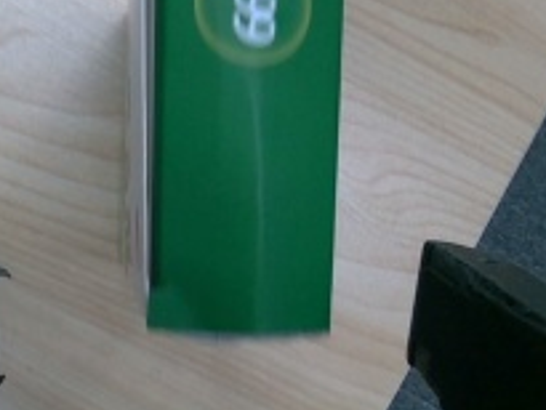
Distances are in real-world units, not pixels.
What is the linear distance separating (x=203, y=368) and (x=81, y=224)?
2.90 inches

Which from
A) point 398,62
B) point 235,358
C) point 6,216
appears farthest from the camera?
point 398,62

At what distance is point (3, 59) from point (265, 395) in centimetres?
16.3

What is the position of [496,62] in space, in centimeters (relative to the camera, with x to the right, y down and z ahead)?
(8.9, -5.8, 26.4)

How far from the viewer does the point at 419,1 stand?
0.252 meters

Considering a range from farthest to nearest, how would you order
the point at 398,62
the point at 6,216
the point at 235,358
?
1. the point at 398,62
2. the point at 235,358
3. the point at 6,216

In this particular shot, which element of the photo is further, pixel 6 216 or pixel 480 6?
pixel 480 6

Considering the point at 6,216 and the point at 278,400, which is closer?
the point at 6,216

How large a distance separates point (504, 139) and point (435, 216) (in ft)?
0.145

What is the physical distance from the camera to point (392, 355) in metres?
0.249

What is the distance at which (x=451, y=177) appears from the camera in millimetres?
257

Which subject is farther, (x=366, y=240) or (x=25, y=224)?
(x=366, y=240)

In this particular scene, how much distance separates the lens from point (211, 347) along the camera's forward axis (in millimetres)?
224

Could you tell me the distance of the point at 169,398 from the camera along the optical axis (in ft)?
0.715

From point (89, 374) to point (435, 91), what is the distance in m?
0.178

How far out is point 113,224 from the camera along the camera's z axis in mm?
211

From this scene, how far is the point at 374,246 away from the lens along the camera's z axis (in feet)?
0.807

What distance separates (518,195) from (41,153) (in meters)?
0.943

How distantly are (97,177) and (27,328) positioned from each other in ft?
0.205

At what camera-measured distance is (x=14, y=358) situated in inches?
7.82

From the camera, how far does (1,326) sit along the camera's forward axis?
7.77 inches

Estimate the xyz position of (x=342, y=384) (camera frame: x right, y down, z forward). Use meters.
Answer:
(0.027, 0.073, 0.241)

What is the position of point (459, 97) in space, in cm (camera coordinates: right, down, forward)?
(7.3, -4.3, 25.8)
